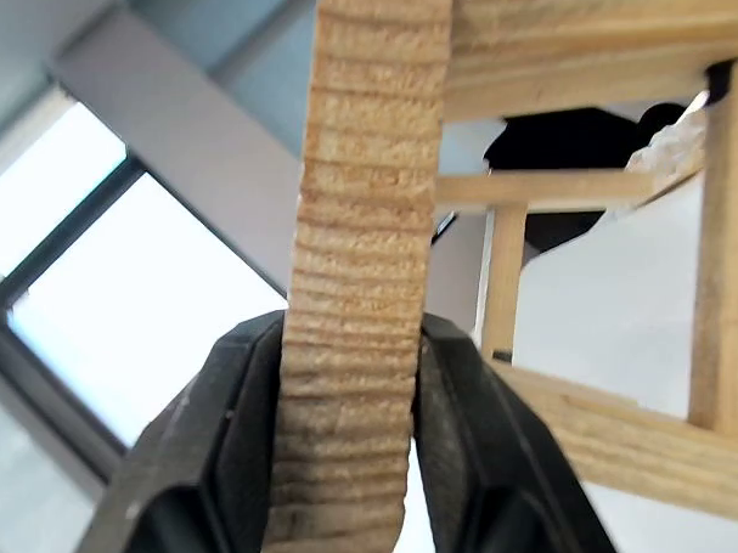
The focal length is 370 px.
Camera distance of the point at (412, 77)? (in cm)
8.4 cm
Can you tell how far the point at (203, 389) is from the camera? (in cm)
6.2 cm
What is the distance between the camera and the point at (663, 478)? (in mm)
99 mm
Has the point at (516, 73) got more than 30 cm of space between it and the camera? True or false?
false
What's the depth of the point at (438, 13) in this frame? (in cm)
8.5 cm
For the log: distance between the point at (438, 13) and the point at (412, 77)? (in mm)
15 mm
